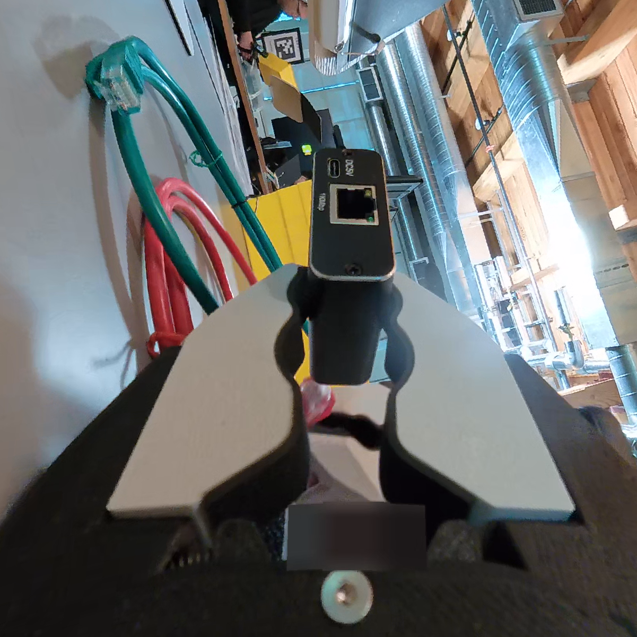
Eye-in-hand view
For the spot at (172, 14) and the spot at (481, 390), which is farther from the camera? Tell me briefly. Farther: the spot at (172, 14)
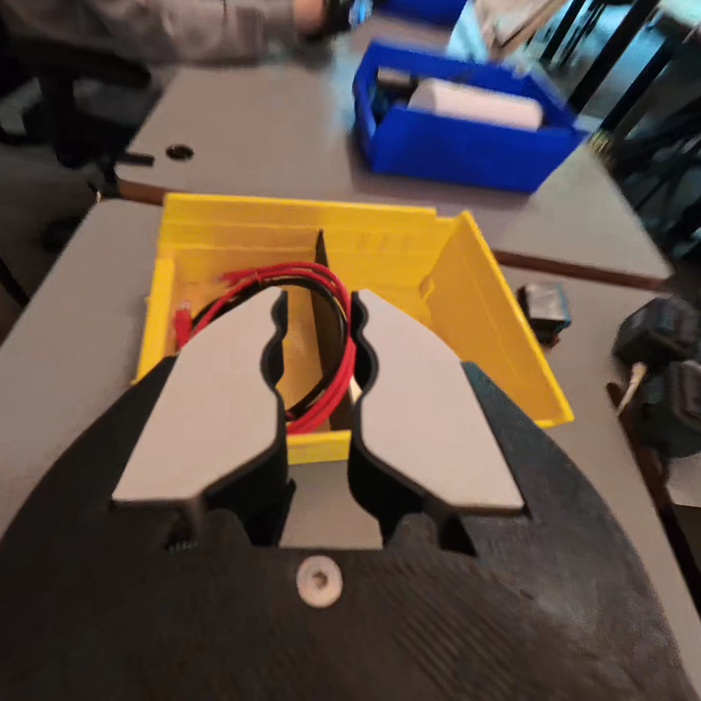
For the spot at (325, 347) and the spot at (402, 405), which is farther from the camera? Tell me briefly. Farther: the spot at (325, 347)
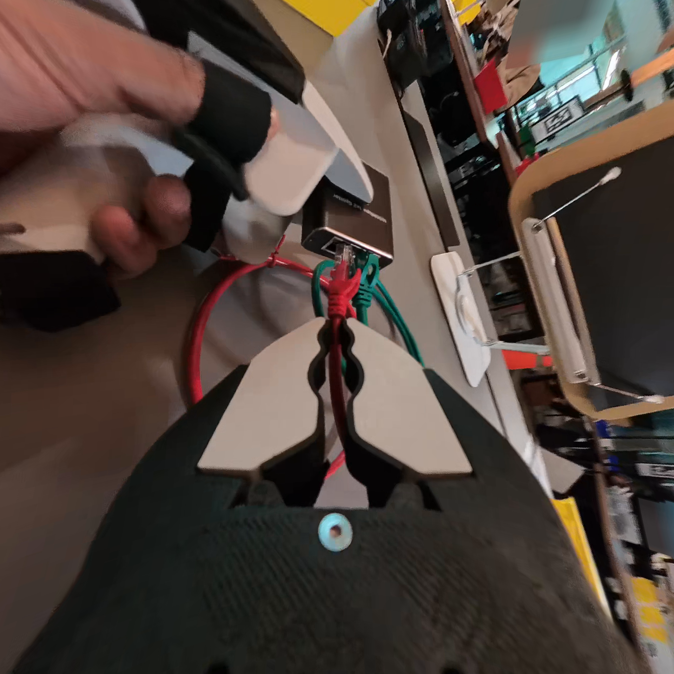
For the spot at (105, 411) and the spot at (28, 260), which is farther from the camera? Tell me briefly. Farther: the spot at (105, 411)
